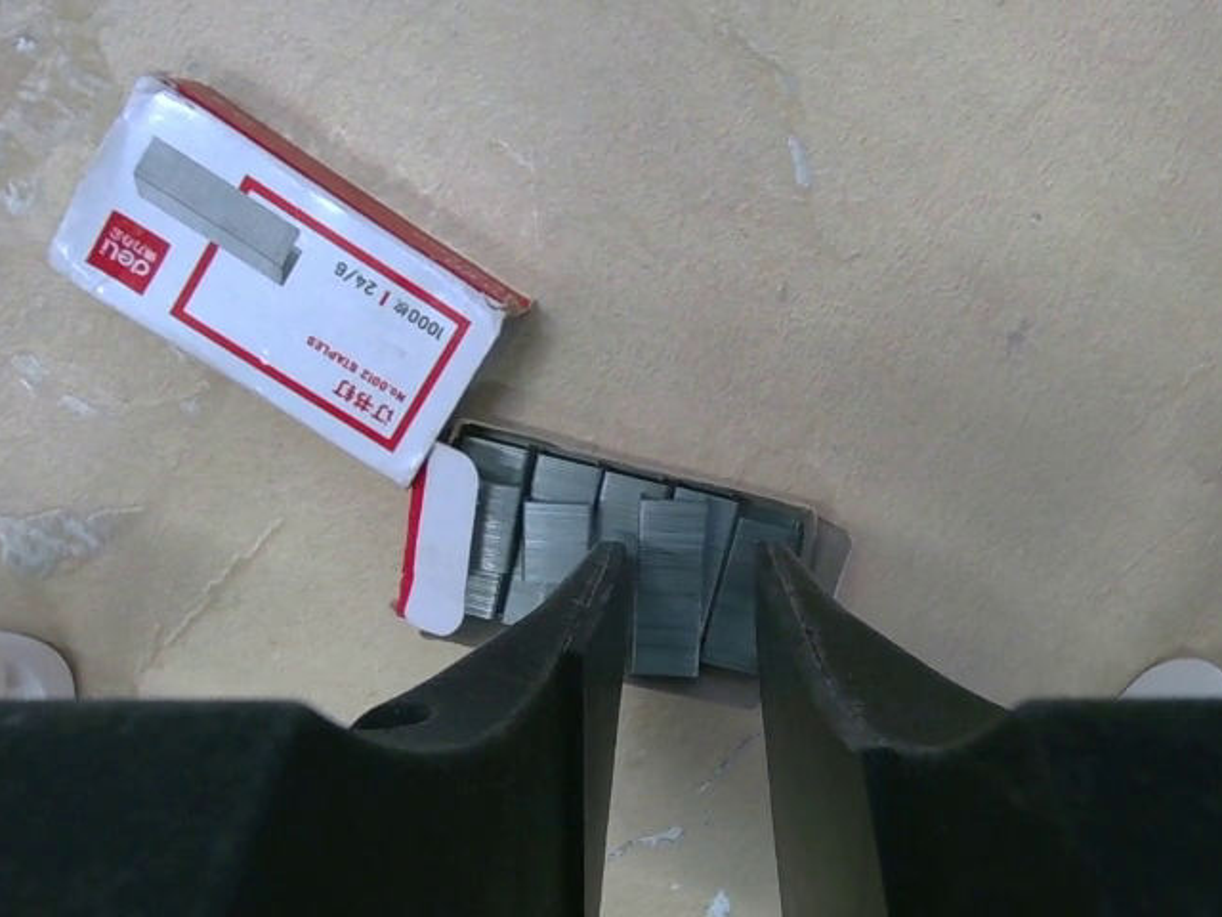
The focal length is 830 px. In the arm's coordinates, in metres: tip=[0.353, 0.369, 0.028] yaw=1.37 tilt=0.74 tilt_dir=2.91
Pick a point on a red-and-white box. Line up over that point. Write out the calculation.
Red-and-white box: pixel (226, 239)
Where the gripper would land: (689, 552)
Offset right in the image ≈ -0.076 m
Offset up in the image ≈ 0.056 m
Image right, in the arm's axes = (cos(yaw), sin(yaw)) = (cos(1.37), sin(1.37)) = (0.199, 0.980)
Image up, in the arm's axes = (-sin(yaw), cos(yaw)) = (-0.980, 0.199)
Move = offset right × image right + offset up × image up = -0.076 × (0.199, 0.980) + 0.056 × (-0.980, 0.199) = (-0.070, -0.063) m
Goal = tip + move = (0.353, 0.369) + (-0.070, -0.063) = (0.283, 0.306) m
Distance to move = √((-0.070)² + (-0.063)²) = 0.094 m
Lined up already (within 0.02 m)? 0.094 ≥ 0.02, so no
